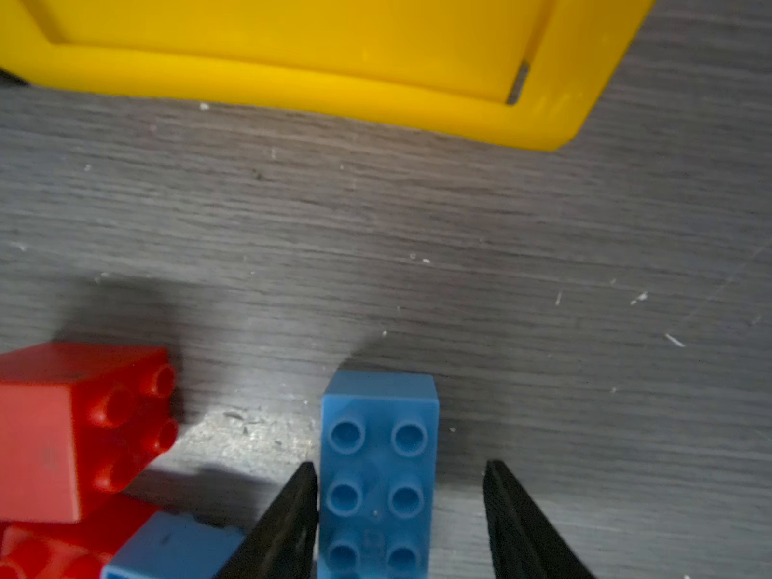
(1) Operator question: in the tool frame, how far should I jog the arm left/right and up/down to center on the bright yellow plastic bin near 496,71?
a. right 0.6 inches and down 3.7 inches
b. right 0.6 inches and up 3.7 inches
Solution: b.
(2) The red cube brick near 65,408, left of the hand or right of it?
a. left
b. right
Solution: a.
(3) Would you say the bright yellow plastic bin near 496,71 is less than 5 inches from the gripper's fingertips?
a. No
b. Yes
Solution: b.
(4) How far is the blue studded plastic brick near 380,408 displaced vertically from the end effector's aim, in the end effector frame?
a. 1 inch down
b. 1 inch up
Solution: b.
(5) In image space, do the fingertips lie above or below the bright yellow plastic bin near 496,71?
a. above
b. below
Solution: b.
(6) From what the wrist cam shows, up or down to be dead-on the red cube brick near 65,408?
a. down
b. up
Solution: b.
